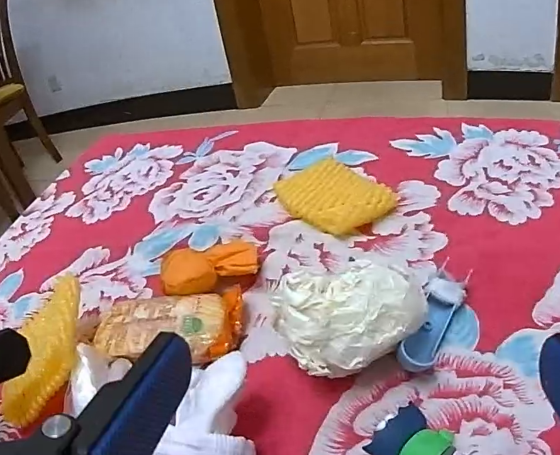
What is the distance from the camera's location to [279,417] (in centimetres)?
19.9

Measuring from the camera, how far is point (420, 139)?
0.365 meters

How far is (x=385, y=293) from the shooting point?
0.594ft

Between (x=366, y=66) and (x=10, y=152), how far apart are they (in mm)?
1578

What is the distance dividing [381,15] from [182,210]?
1.617m

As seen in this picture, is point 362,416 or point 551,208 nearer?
point 362,416

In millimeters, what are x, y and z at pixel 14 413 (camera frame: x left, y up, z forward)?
(157, -104, 199)

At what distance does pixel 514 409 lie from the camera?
16.8cm

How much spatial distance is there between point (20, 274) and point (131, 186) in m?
0.140

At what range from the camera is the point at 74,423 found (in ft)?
0.252

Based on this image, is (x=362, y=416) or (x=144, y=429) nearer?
(x=144, y=429)

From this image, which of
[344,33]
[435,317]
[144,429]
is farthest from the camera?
[344,33]

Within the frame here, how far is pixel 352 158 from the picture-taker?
0.364m

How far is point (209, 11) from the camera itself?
1626mm

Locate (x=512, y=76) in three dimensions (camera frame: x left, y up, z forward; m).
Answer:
(-0.881, 0.589, 1.432)

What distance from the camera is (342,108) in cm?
168.5

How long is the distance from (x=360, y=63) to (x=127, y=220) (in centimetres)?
166.9

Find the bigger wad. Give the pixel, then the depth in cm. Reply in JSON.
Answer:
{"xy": [346, 316], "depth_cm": 18.1}
